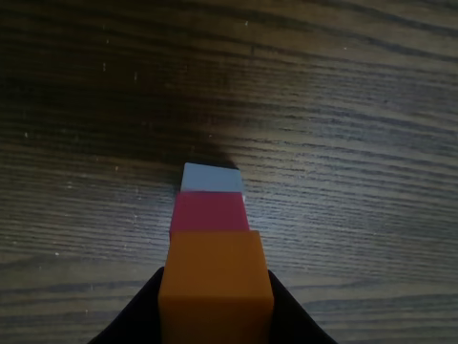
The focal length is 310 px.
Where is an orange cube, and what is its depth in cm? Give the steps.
Position in the image: (216, 291)
Endpoints: (160, 287), (270, 287)
Apparent size = 270 - 160 = 110 px
True size ≈ 2.7 cm
Depth = focal length × true size / apparent size = 310 × 2.7 / 110 = 7.6 cm
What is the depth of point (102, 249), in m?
0.16
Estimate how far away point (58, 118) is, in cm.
13.4
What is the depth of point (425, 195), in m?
0.15
